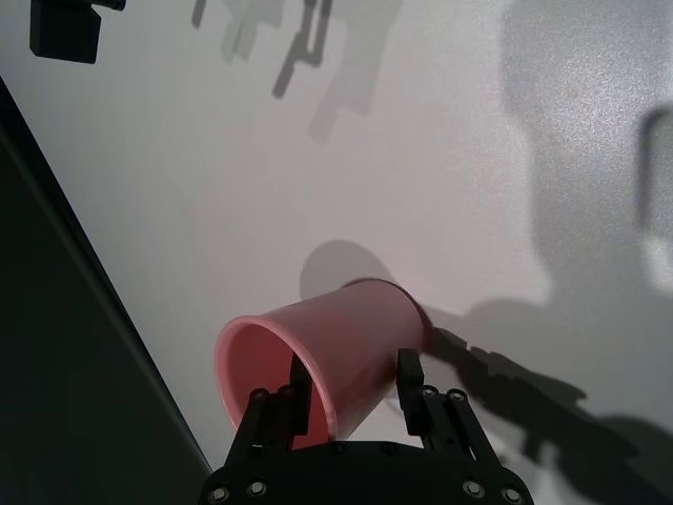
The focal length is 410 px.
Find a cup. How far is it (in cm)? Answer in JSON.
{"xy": [337, 337], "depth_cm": 15.7}
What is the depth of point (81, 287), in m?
0.79
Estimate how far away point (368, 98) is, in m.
0.20
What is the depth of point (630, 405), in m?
0.16
